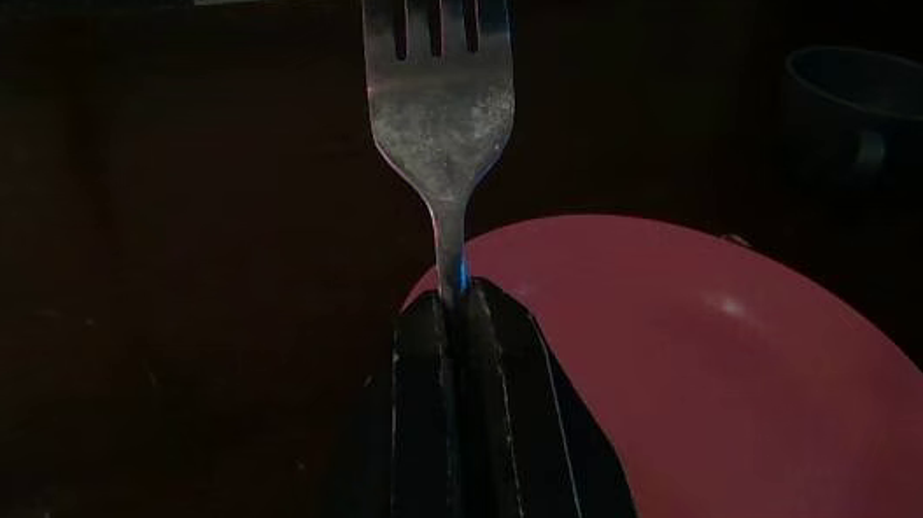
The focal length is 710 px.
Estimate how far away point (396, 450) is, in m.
0.070
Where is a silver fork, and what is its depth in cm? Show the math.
Position in the image: (438, 95)
Opposite edges: (367, 62), (510, 53)
Span in pixels = sqrt((510 - 367)^2 + (62 - 53)^2) = 143 px
Real span ≈ 2.5 cm
Depth = focal length * real span / span in pixels = 710 * 2.5 / 143 = 12.4 cm
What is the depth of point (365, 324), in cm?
29.7
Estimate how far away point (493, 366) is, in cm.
8.4
